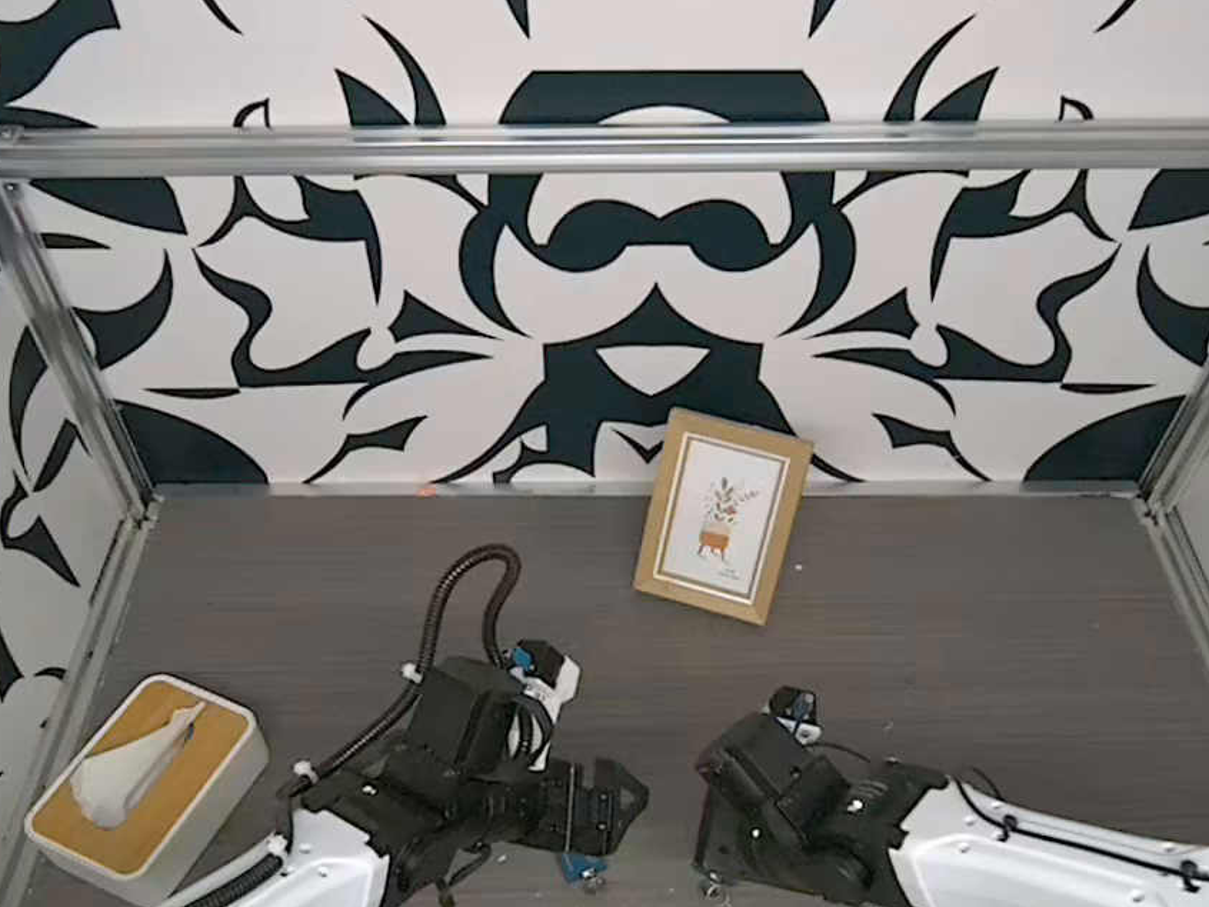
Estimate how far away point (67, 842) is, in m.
0.896
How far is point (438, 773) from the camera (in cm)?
66.9
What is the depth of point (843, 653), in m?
1.102
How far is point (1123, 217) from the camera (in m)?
1.034
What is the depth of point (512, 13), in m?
0.882
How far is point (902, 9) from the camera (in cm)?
88.3
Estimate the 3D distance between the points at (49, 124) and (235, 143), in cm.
16.4
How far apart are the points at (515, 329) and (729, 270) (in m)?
0.228
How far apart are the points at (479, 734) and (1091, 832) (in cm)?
35.3
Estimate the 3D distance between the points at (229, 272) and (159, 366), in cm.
15.3
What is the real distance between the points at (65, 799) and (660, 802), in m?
0.508
